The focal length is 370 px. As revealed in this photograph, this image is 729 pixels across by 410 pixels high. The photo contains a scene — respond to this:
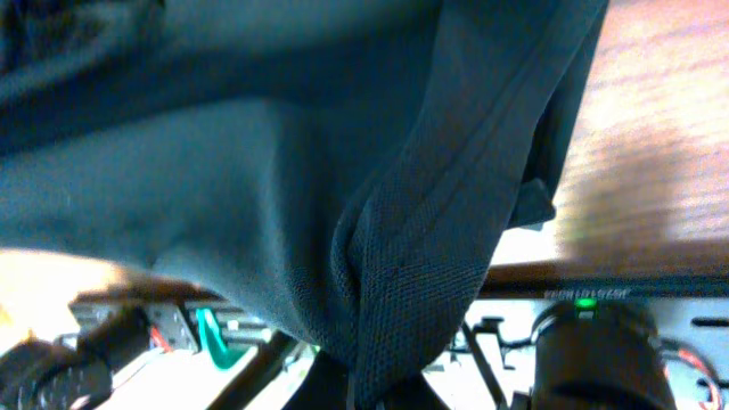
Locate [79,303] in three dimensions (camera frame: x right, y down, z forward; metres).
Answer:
(-0.427, 0.152, 0.554)

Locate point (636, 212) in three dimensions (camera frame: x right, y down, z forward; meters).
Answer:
(0.159, 0.005, 0.211)

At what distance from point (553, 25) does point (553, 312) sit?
0.163 meters

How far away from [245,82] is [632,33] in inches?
9.23

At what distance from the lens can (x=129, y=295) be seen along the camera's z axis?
50.1 cm

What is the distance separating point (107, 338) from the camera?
431mm

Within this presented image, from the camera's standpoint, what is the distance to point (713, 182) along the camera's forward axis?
19.1 centimetres

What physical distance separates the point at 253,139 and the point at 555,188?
0.659ft

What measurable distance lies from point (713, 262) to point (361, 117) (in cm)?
21.6

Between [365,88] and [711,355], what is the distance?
240 millimetres

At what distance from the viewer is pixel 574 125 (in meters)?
0.209

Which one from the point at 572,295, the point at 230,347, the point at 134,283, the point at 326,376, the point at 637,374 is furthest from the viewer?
the point at 134,283

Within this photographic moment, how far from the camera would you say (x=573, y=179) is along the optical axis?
0.718 ft

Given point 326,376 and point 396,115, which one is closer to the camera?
point 326,376

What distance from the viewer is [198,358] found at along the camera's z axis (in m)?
0.442

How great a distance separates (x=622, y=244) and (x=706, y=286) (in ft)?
0.146

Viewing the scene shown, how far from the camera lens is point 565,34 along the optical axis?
0.185 meters

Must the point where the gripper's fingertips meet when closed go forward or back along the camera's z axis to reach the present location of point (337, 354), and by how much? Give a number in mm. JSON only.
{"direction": "back", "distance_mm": 23}

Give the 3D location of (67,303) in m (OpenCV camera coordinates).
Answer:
(-0.488, 0.167, 0.609)

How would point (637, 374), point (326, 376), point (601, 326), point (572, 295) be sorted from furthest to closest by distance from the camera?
point (572, 295) → point (601, 326) → point (637, 374) → point (326, 376)

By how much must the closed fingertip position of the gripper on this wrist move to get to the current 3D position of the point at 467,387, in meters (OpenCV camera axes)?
(0.082, 0.107, 0.188)

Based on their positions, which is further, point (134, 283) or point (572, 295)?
point (134, 283)

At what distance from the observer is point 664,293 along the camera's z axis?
21.0 centimetres

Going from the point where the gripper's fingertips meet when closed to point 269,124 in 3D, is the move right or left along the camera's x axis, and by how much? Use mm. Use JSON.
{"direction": "left", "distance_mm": 63}

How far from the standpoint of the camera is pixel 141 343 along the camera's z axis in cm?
44.9

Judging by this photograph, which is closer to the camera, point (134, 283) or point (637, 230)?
point (637, 230)

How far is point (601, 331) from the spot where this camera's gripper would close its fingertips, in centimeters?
17.1
